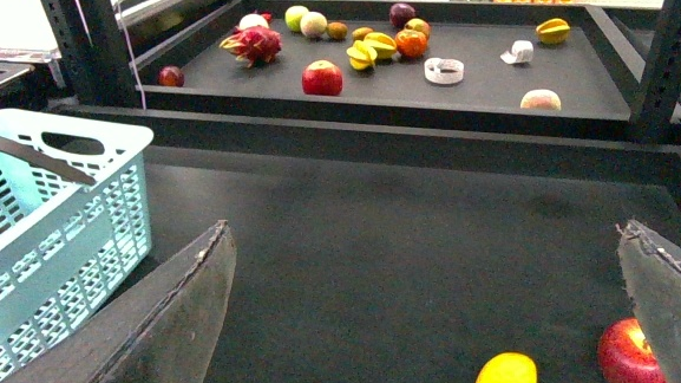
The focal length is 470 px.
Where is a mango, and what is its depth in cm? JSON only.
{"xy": [506, 380], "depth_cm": 46.4}
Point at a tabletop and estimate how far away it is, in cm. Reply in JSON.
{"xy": [390, 264], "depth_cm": 65.5}
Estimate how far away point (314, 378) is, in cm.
51.6
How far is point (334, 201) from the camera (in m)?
0.771
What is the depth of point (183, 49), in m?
1.254
